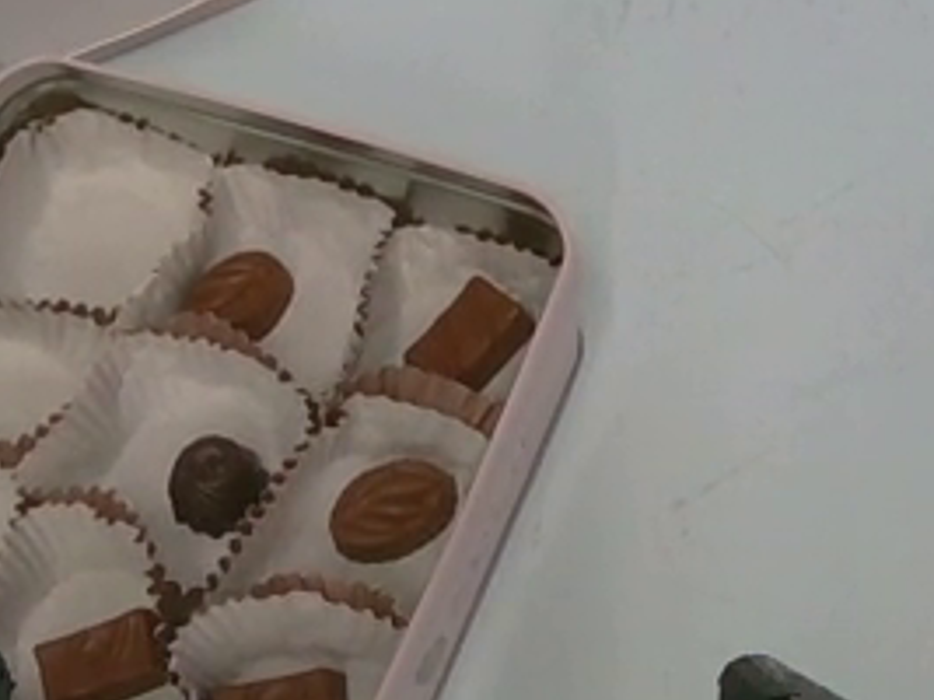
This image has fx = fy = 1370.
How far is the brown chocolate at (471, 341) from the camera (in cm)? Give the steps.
Actual size: about 2.9 cm
Edge pixels: (440, 377), (509, 299)
Apparent size = sqrt((509 - 440)^2 + (377 - 299)^2) = 104 px
Depth = focal length * actual size / apparent size = 1370 * 2.9 / 104 = 38.2 cm
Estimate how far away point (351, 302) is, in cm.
39.5
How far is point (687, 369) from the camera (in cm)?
38.7
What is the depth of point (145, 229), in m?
0.42
